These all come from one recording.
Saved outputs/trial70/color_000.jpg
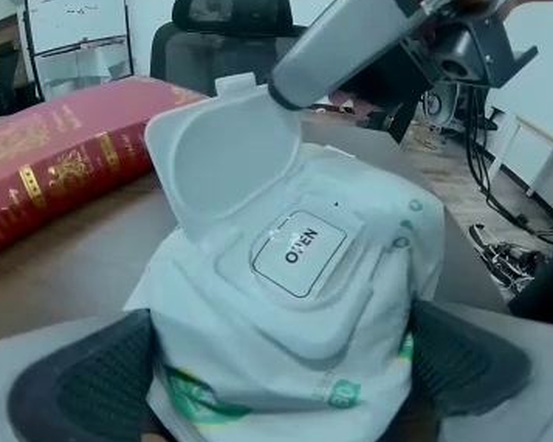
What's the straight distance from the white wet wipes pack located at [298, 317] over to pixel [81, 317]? roughly 11.3 centimeters
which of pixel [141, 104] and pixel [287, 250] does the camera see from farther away pixel [141, 104]
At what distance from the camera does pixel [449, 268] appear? roughly 14.5 centimeters
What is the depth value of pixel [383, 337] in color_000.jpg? roughly 8.3 centimeters
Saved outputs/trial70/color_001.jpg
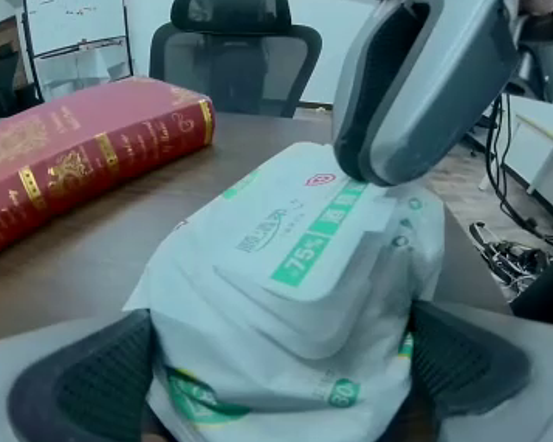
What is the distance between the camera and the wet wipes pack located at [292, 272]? roughly 8.6 centimeters
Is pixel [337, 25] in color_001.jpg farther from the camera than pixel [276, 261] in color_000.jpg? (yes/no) yes
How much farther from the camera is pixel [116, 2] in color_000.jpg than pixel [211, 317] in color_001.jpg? 141.8 centimeters
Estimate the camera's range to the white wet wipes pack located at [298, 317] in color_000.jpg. roughly 8.3 centimeters
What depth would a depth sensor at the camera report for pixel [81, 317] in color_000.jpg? roughly 10.0 centimeters
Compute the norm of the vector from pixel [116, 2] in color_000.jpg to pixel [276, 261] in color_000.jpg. roughly 306.4 centimeters
